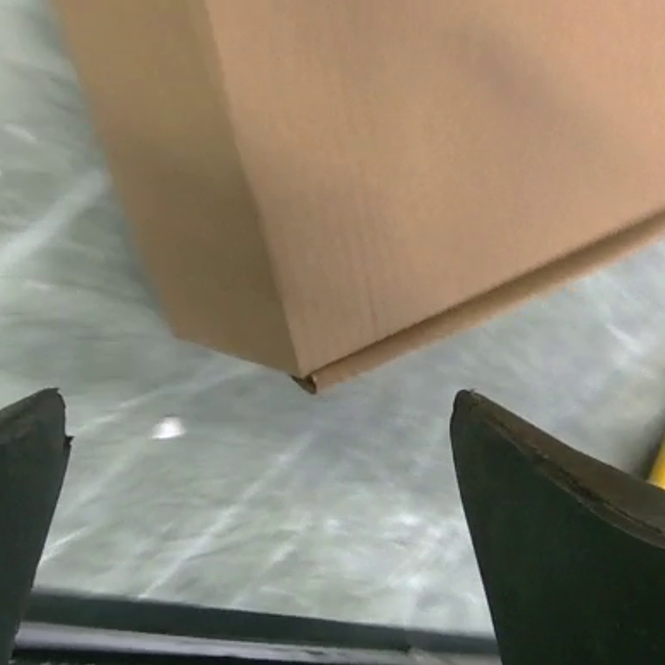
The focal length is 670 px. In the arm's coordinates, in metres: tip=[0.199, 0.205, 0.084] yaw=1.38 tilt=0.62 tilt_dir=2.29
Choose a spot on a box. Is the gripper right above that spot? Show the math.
Box: at (459, 108)
Going straight down, the gripper lands at: (185, 316)
Offset right in the picture ≈ 0.054 m
Offset up in the picture ≈ 0.061 m
Picture right, in the arm's axes = (cos(yaw), sin(yaw)) = (cos(1.38), sin(1.38)) = (0.190, 0.982)
Picture up, in the arm's axes = (-sin(yaw), cos(yaw)) = (-0.982, 0.190)
Move = offset right * picture right + offset up * picture up = 0.054 * (0.190, 0.982) + 0.061 * (-0.982, 0.190) = (-0.050, 0.065) m
Target = tip + move = (0.199, 0.205) + (-0.050, 0.065) = (0.149, 0.270) m
Distance to move = sqrt((-0.050)^2 + 0.065^2) = 0.082 m
Lined up (within 0.02 m)? 0.082 >= 0.02, so no
